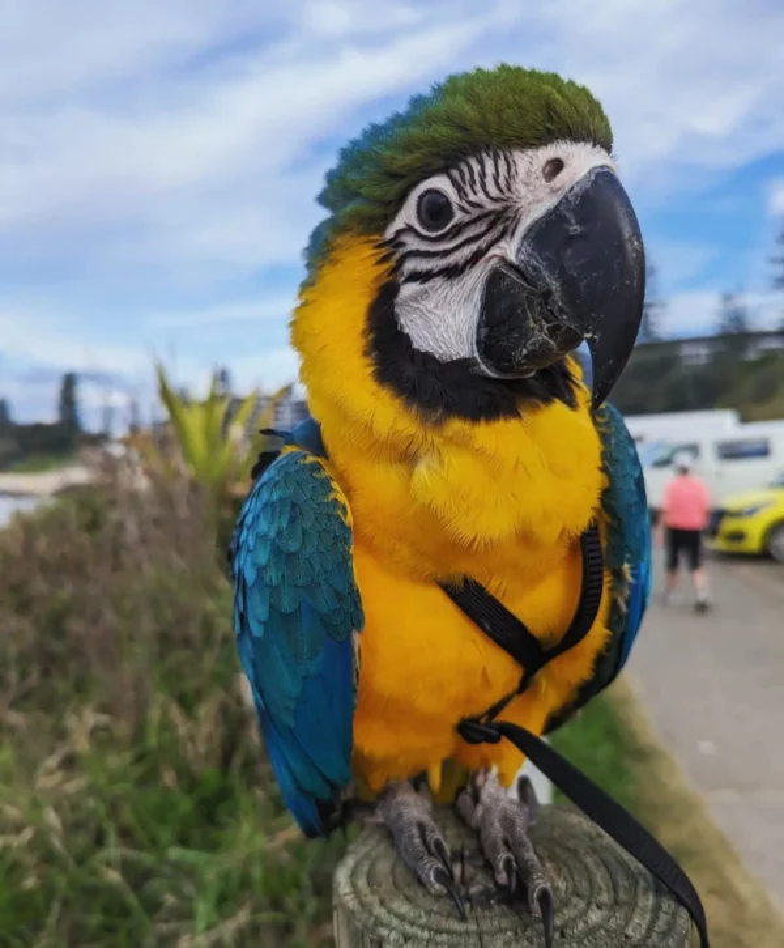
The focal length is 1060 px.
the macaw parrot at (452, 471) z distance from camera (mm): 417
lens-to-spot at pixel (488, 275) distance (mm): 415
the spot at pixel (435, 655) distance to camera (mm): 443
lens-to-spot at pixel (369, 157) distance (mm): 433
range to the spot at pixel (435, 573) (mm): 436
